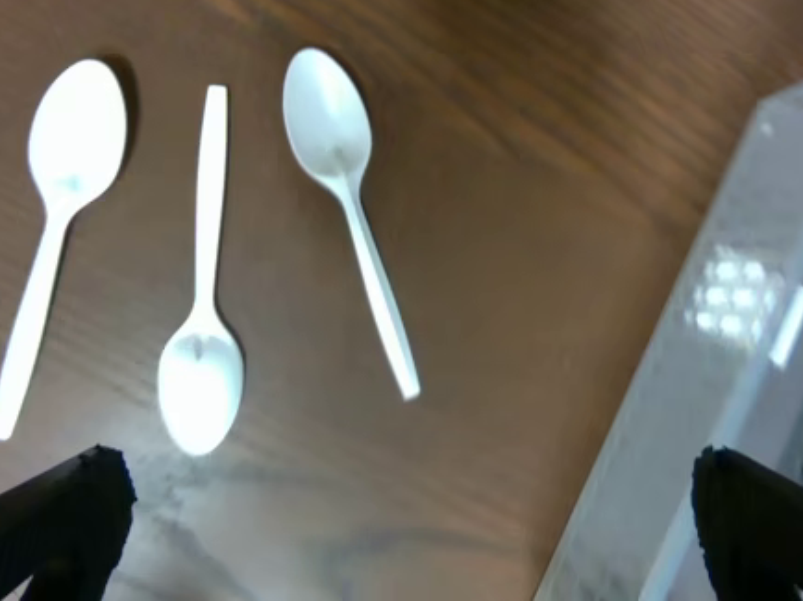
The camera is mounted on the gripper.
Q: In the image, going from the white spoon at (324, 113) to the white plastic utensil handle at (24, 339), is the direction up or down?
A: Down
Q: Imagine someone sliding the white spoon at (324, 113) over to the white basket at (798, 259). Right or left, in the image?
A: Right
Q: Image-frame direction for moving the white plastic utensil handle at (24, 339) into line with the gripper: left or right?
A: Right
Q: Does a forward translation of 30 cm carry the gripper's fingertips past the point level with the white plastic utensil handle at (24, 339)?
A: Yes
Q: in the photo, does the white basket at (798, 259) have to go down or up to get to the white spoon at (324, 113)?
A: Up
